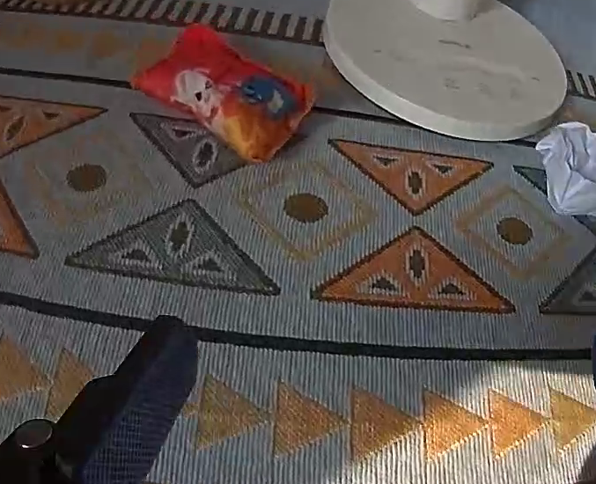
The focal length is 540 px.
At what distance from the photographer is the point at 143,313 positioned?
19.6cm

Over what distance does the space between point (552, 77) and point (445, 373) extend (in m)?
0.204

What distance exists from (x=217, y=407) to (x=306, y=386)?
0.032 metres

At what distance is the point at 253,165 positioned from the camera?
0.243 m

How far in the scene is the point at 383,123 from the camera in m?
0.271

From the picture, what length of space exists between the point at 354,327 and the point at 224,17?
207 mm

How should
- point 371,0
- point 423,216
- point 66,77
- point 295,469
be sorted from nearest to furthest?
point 295,469, point 423,216, point 66,77, point 371,0

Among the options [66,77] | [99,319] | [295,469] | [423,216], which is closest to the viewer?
[295,469]

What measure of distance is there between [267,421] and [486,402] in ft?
0.268

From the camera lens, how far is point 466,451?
0.179 m

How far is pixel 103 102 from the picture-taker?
0.833ft

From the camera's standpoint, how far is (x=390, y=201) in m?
0.242

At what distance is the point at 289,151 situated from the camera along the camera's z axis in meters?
0.251

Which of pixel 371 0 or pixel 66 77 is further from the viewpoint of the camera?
pixel 371 0

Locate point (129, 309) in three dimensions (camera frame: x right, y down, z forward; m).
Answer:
(-0.063, 0.026, 0.196)

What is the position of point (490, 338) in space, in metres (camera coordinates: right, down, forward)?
(0.076, 0.040, 0.207)

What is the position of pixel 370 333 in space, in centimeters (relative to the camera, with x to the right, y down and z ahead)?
(2.7, 3.5, 20.4)

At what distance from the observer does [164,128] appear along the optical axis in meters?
0.249

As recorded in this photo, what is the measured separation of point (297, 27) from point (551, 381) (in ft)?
0.793

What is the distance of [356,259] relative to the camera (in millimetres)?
222

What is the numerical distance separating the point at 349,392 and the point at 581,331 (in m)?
0.108

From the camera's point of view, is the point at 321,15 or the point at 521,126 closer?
the point at 521,126

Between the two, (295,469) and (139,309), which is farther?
(139,309)
